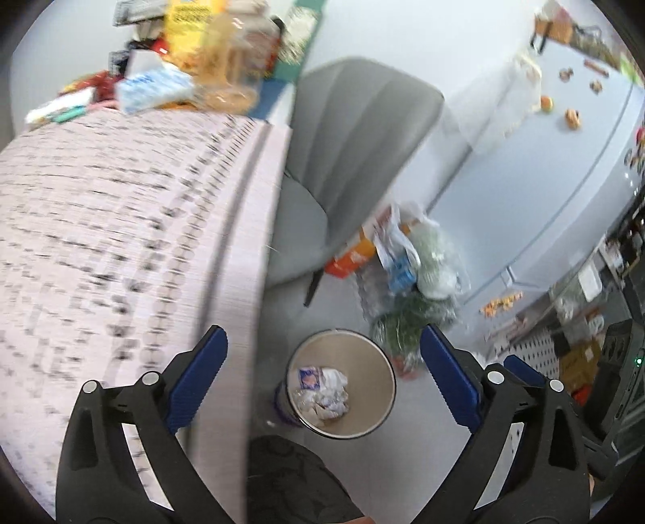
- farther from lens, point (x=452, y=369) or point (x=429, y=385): point (x=429, y=385)
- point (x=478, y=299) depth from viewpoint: 761 millimeters
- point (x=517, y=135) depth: 582 millimeters
